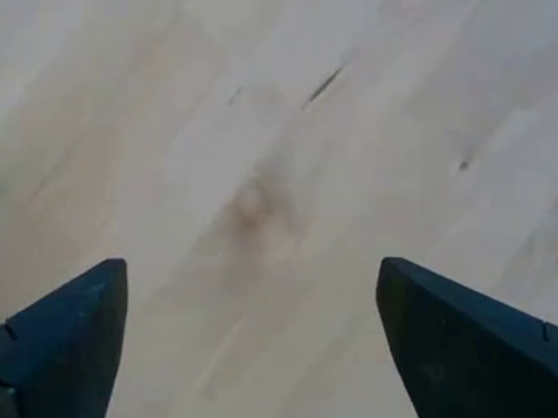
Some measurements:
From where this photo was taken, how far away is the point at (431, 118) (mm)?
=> 307mm
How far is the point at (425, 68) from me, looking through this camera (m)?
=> 0.309m
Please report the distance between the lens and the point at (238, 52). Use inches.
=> 12.1in
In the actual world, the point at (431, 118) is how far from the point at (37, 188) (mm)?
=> 234mm
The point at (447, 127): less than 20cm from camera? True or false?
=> False
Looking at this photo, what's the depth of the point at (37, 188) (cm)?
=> 29.8cm
